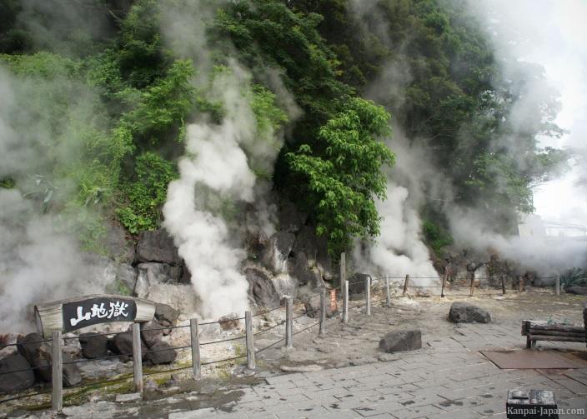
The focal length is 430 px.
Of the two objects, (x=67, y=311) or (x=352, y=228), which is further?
(x=352, y=228)

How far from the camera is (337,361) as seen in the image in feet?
26.0

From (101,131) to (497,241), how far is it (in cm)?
1839

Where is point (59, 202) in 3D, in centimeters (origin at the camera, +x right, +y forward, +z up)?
(-613, 1135, 17)

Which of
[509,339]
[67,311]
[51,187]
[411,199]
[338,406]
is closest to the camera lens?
[338,406]

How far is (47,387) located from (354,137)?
10.2m

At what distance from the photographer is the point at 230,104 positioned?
42.7 ft

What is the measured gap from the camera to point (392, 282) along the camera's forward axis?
17500 mm

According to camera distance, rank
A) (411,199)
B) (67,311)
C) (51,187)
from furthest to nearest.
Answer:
(411,199)
(51,187)
(67,311)

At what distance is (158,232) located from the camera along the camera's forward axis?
39.1 feet

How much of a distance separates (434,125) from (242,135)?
11.1 meters

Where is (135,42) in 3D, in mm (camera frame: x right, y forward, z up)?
(-5004, 13727, 5282)

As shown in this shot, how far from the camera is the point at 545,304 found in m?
14.9

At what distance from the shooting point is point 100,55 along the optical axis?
14.8m

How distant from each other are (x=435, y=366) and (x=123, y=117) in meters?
10.6

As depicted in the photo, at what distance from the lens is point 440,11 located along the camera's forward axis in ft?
68.5

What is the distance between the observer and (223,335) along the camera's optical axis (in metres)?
9.63

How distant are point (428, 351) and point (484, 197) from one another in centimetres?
1428

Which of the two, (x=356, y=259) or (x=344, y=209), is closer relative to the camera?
(x=344, y=209)

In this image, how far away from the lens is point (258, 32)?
567 inches

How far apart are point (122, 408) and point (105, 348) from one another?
2.39 m

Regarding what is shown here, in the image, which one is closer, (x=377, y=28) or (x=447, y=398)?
(x=447, y=398)

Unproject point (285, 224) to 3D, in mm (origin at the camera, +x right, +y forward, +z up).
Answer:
(-280, 15305, -530)
